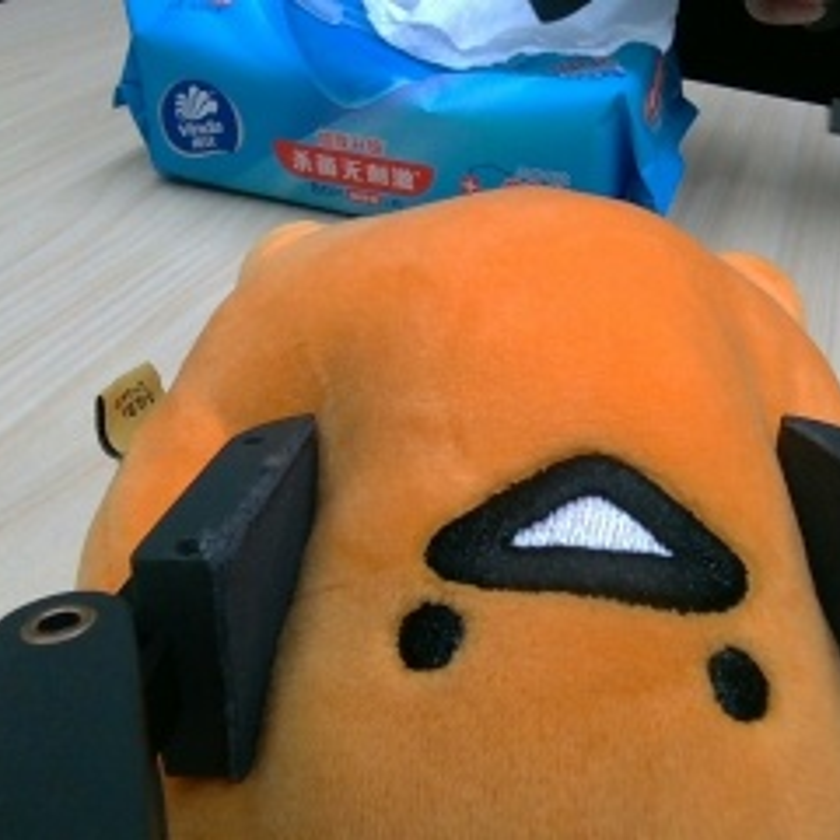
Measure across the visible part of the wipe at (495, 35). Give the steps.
Real size: about 10.1 cm
Endpoints: (383, 35), (670, 35)
Size in pixels = 670 - 383 = 287 px
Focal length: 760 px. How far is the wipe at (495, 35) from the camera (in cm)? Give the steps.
Depth = focal length * real size / size in pixels = 760 * 10.1 / 287 = 26.7 cm
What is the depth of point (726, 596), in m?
0.076
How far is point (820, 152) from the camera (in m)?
0.369
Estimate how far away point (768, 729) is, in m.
0.071
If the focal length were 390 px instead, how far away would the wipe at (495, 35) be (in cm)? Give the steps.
Depth = focal length * real size / size in pixels = 390 * 10.1 / 287 = 13.7 cm
